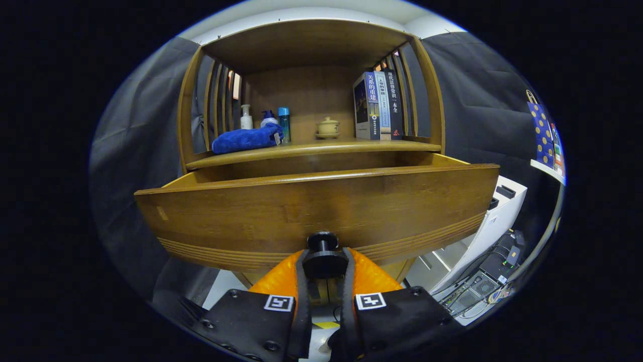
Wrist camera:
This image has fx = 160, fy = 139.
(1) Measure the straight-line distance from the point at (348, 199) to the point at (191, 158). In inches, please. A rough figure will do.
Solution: 14 inches
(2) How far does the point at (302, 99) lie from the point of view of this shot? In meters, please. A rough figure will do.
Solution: 0.61 meters
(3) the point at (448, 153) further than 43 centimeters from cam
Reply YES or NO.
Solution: YES
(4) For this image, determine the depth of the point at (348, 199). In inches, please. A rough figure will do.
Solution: 5 inches
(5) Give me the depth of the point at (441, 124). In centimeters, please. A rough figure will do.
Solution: 27 centimeters
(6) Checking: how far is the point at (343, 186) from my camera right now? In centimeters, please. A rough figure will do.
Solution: 13 centimeters
